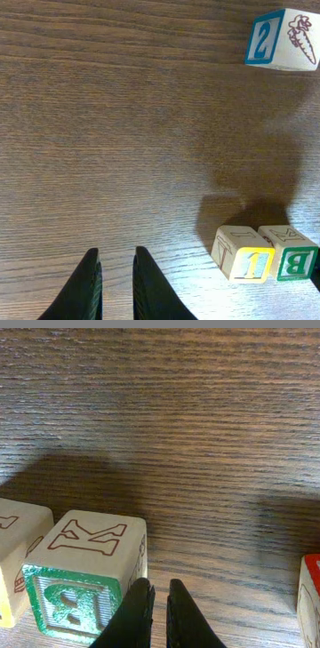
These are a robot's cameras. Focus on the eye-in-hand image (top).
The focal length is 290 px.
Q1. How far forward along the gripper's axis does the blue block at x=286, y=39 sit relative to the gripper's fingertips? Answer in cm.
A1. The blue block at x=286, y=39 is 10.4 cm ahead.

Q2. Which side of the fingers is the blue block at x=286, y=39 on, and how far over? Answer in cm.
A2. Approximately 9.4 cm right.

